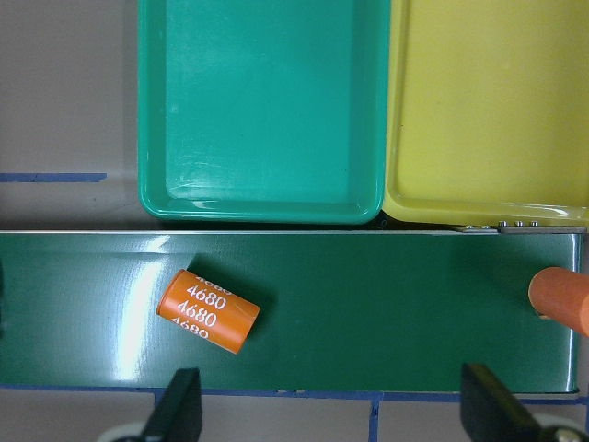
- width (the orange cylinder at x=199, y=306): 0.046 meters
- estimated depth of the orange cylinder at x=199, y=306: 0.376 meters
